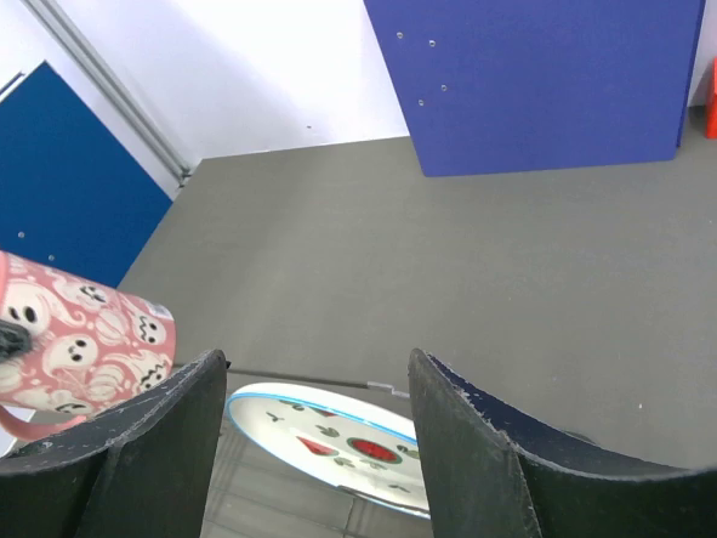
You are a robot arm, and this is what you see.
[request] Drag the ghost-print pink cup seen at 103,343 horizontally toward the nearest side edge of the frame. Which of its sides is at the front, left or right?
[reply] Left
[request] Which direction, right or left, in the camera's frame, would you tell someone to slide the ghost-print pink cup seen at 103,343 so it sits level with the gripper side to side?
[reply] Right
